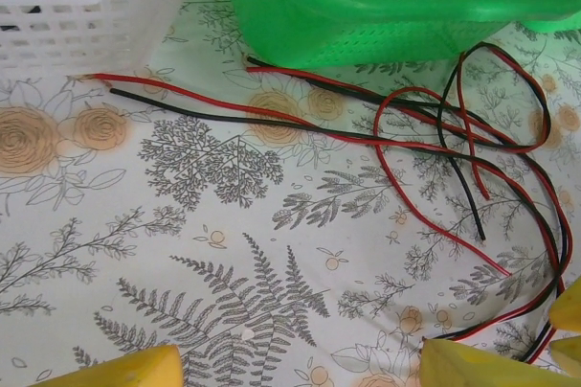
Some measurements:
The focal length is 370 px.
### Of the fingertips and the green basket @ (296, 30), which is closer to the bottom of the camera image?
The fingertips are closer to the bottom edge than the green basket @ (296, 30).

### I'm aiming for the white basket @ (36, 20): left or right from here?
Left, that's it.

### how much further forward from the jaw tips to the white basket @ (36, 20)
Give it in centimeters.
Something like 9.1 centimeters.

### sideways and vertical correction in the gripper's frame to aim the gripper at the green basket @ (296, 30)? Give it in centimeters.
You'd move 0.1 centimeters to the left and 7.9 centimeters up.

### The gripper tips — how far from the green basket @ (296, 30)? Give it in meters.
That's about 0.179 meters.

